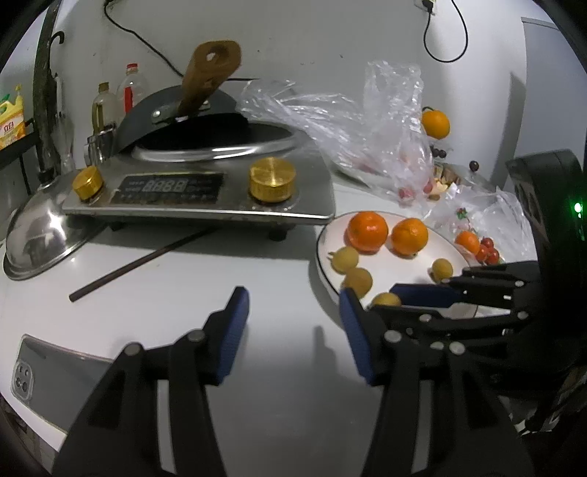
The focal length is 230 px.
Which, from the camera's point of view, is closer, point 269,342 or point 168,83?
point 269,342

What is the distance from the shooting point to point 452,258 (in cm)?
21.4

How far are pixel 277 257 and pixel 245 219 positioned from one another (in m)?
0.07

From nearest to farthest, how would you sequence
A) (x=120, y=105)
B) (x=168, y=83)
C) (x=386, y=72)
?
(x=386, y=72)
(x=120, y=105)
(x=168, y=83)

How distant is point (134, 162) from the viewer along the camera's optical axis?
0.22 meters

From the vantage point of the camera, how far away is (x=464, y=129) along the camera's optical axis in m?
0.60

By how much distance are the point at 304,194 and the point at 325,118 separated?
0.28 meters

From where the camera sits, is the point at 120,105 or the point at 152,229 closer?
the point at 152,229

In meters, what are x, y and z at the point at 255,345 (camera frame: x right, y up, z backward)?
(-0.027, -0.080, -0.152)

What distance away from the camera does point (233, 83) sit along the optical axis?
0.48m

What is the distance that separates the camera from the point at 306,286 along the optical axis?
0.669ft

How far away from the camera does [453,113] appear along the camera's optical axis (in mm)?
562

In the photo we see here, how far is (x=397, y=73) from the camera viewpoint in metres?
0.30

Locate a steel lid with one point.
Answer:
(40, 235)

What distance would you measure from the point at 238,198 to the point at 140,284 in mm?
129

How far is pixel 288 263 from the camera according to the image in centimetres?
22.7

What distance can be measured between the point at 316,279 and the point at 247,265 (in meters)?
0.07

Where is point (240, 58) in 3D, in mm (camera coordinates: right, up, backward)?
(-35, 119, -112)
